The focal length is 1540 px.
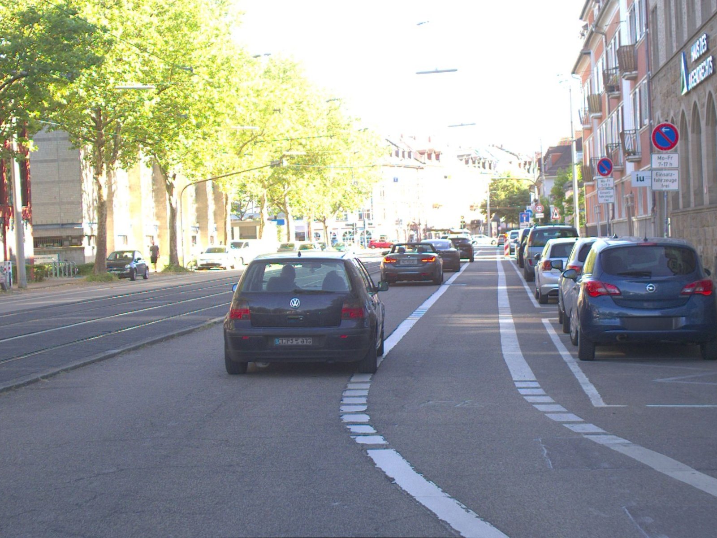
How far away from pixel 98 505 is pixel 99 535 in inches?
35.5

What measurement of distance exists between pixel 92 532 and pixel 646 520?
297 cm

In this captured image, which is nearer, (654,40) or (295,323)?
(295,323)

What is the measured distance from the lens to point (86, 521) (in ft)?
27.1

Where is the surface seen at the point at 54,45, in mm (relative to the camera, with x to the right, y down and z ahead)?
(-10057, -7338, 50626)

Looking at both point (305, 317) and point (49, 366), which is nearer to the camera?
point (305, 317)

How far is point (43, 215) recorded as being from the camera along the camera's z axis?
252 feet

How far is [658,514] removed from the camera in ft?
28.0

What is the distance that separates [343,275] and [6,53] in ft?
111

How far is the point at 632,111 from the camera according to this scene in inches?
2612

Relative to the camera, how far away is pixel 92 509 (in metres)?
8.79

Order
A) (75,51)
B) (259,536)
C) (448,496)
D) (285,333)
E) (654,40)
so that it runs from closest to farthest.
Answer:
(259,536), (448,496), (285,333), (75,51), (654,40)

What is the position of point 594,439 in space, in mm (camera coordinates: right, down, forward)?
(1778, 1272, 11595)

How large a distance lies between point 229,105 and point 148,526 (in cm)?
6378

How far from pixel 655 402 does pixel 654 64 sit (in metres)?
43.8

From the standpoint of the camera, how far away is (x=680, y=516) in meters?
8.38

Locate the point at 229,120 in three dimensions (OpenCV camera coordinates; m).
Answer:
(-6.29, -7.17, 74.60)

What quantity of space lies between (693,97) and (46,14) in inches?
790

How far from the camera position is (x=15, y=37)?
48597mm

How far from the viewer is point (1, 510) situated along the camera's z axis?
8659 millimetres

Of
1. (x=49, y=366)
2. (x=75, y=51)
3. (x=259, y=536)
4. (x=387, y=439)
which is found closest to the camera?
(x=259, y=536)

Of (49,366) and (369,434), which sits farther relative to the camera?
(49,366)

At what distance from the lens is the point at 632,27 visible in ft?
211
